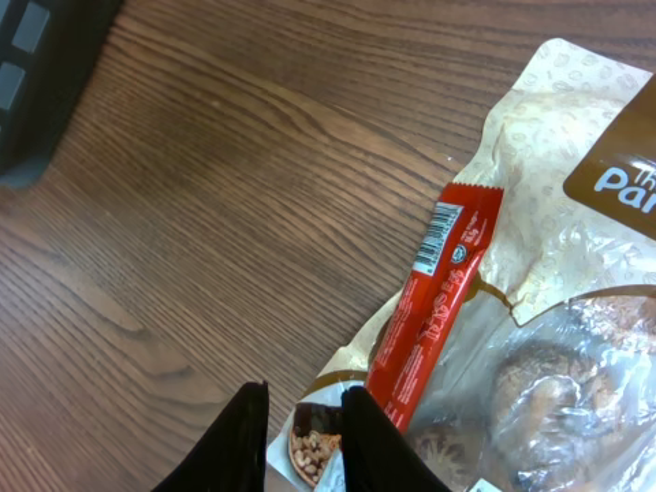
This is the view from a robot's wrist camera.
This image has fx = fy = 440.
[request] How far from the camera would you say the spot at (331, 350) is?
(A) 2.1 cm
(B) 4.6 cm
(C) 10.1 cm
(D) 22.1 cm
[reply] D
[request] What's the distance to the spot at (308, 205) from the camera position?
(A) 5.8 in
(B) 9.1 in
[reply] B
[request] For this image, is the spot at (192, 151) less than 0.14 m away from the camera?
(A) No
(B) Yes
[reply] A
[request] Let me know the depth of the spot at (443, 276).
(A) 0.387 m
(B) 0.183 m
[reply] B
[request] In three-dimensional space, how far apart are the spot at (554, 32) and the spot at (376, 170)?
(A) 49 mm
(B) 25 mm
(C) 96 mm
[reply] C
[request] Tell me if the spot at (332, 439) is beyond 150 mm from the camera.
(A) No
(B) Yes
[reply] B
